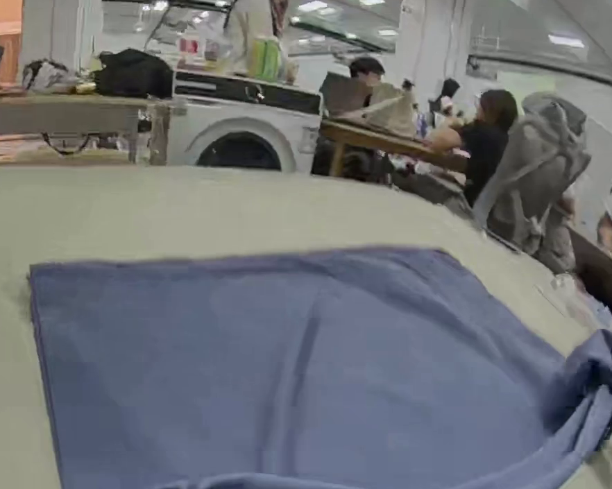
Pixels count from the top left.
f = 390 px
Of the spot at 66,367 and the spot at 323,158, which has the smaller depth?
the spot at 66,367

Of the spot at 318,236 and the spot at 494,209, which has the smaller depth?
the spot at 318,236

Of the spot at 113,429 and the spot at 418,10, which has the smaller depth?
the spot at 113,429

